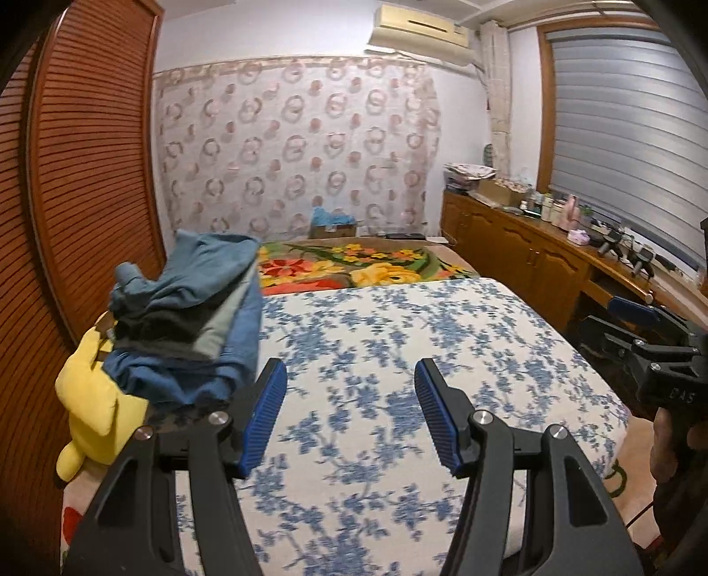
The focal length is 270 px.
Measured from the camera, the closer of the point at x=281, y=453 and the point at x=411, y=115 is the point at x=281, y=453.
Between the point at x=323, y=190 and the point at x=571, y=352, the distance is 202.5 centimeters.
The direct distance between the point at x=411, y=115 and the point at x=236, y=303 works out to 220.1 centimeters.
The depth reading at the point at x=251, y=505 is 18.3 centimeters.
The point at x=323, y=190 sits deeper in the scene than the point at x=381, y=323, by 161.3 centimeters.
